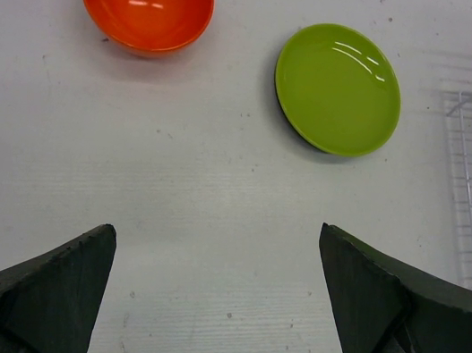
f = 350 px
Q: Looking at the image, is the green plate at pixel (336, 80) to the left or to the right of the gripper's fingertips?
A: right
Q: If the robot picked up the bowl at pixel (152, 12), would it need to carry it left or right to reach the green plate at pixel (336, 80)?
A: right
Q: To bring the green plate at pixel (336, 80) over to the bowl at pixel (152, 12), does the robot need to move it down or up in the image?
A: up
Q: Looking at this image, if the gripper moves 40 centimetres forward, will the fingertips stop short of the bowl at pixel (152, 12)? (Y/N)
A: N
